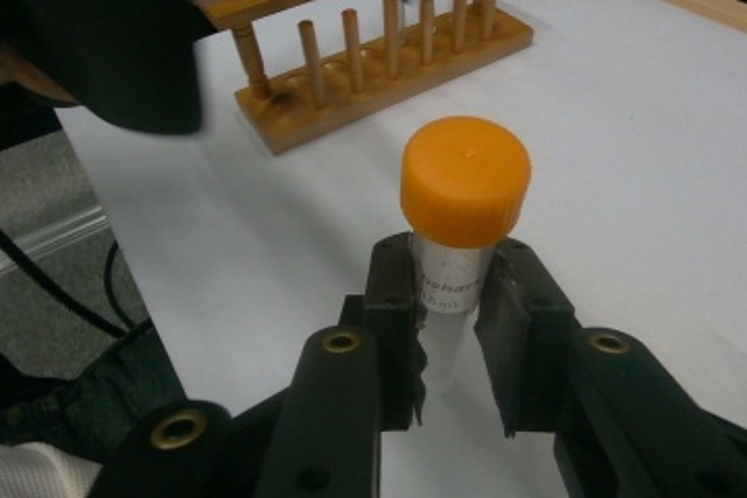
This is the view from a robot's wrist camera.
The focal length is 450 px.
* **the orange cap width, estimated (inches):** 0.6
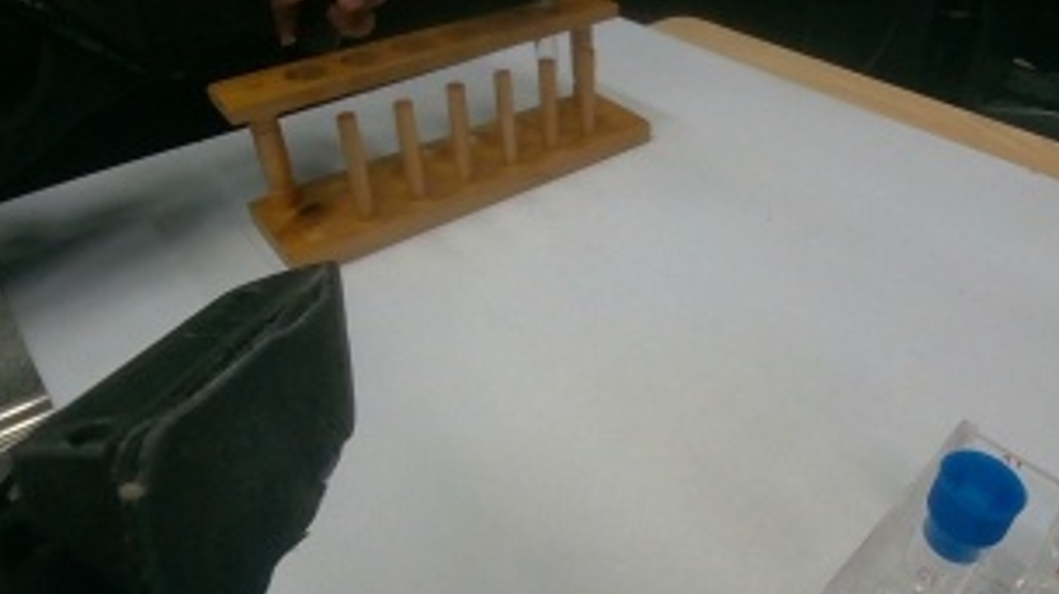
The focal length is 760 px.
* **the wooden tube rack width, estimated (inches):** 4.0
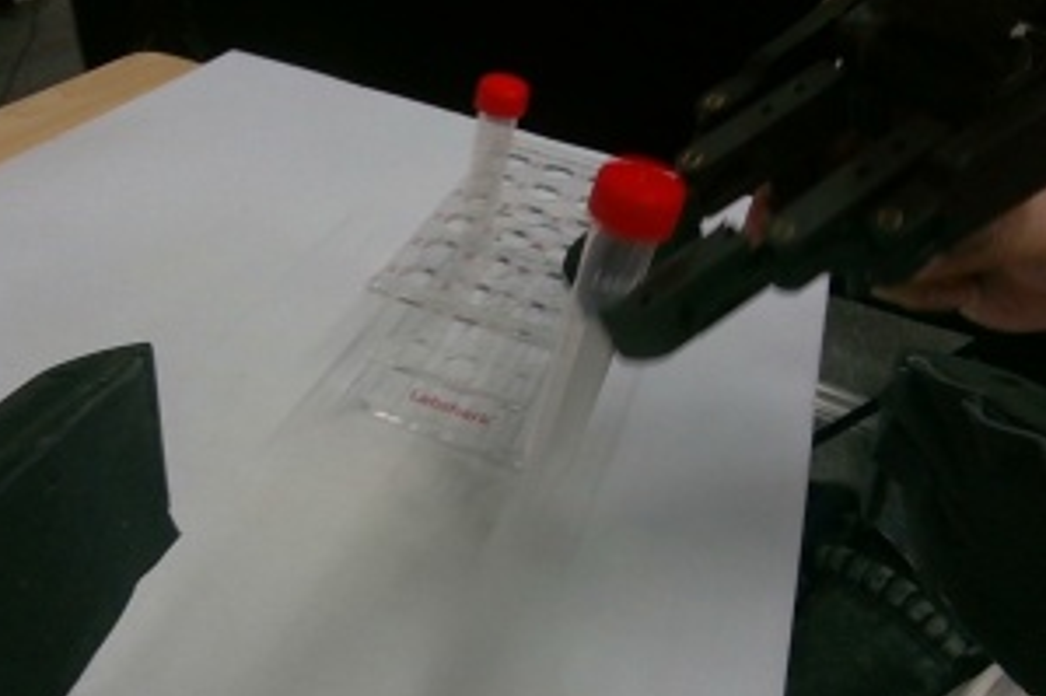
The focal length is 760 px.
* **the red cap at <638, 197> width, estimated (inches):** 0.8
